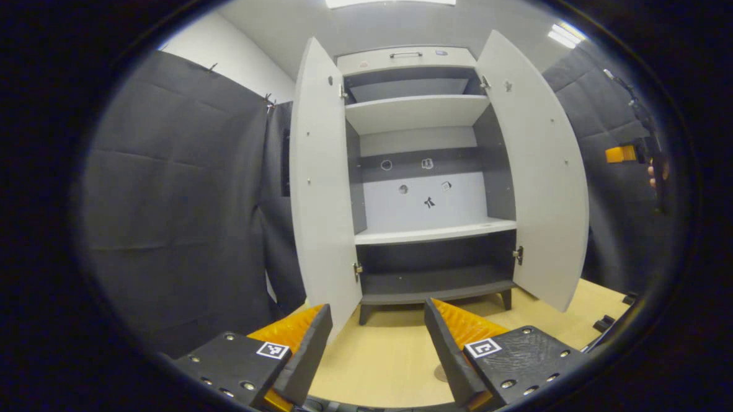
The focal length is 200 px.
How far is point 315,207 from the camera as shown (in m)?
0.359

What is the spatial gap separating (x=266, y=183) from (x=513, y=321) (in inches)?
57.77

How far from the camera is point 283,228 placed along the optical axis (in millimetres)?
1110

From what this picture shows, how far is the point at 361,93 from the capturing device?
0.738 meters

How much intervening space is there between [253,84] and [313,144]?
2.170 meters

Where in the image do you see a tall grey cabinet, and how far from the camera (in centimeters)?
[413, 114], 65.6 centimeters

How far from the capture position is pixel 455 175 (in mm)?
760

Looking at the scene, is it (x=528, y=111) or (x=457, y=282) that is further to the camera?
(x=457, y=282)

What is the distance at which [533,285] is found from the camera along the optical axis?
0.340 metres

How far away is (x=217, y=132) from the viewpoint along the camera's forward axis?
32.55 inches

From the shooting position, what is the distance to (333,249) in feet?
1.355

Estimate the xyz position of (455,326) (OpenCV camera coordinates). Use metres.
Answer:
(0.055, 0.087, 0.094)

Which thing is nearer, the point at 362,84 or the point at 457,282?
the point at 457,282

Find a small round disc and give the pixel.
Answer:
[440, 373]

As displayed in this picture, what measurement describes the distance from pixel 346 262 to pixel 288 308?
104.9cm

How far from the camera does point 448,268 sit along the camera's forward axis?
0.699 metres

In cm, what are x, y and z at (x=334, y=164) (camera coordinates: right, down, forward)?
(-7.8, -11.4, 46.9)

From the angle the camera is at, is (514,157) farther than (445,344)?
Yes

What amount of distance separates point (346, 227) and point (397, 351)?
0.425 meters
